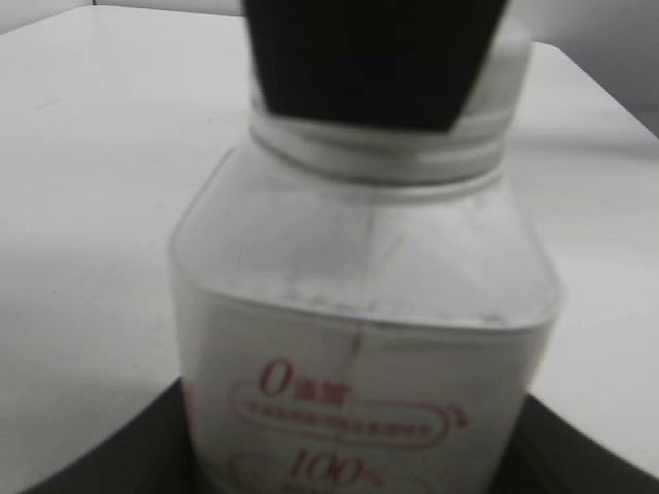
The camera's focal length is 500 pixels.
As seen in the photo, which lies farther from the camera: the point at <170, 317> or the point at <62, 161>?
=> the point at <62, 161>
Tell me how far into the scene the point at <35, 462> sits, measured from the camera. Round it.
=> 6 inches
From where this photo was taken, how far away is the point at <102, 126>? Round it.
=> 14 inches
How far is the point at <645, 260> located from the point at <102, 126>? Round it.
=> 13 inches
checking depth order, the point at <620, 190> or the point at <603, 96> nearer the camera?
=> the point at <620, 190>
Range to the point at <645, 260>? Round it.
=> 10 inches
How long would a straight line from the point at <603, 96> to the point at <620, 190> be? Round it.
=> 8 inches
